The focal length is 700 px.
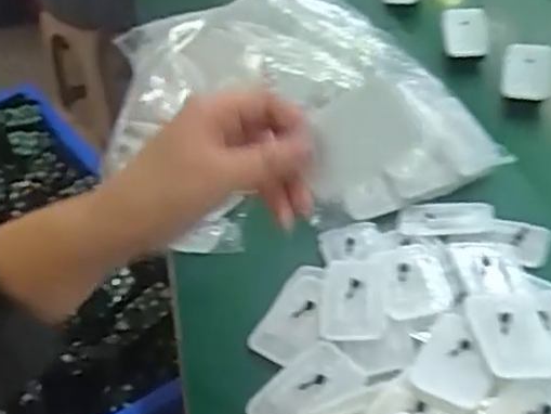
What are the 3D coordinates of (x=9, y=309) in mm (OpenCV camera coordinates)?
(-135, 52, 358)

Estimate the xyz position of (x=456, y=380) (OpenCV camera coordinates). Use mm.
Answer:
(104, 100, 397)

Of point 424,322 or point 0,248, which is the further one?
point 424,322

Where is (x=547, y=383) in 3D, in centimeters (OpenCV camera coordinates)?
(15.4, 10.0, 39.1)

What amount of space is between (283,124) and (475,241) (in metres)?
0.196

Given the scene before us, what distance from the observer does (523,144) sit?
0.640m

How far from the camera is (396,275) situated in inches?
18.75

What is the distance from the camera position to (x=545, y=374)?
395 mm

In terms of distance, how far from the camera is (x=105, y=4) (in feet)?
4.193

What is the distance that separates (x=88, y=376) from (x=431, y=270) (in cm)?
33.4

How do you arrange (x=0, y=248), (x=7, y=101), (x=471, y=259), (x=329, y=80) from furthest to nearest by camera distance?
(x=7, y=101), (x=329, y=80), (x=471, y=259), (x=0, y=248)

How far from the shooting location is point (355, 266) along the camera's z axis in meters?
0.483

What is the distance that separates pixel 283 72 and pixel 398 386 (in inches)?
10.37

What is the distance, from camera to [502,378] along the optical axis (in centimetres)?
39.4

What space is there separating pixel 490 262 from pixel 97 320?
1.245 feet

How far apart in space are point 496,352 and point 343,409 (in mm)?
96

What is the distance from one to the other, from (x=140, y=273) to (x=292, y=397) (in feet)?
1.043

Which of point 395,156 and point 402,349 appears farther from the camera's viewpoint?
point 395,156

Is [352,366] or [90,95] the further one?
[90,95]

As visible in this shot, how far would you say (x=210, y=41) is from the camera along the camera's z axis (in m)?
0.638

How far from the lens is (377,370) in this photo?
42.1 cm

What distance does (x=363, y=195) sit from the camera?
0.539 m

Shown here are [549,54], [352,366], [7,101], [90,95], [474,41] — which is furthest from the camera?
[90,95]
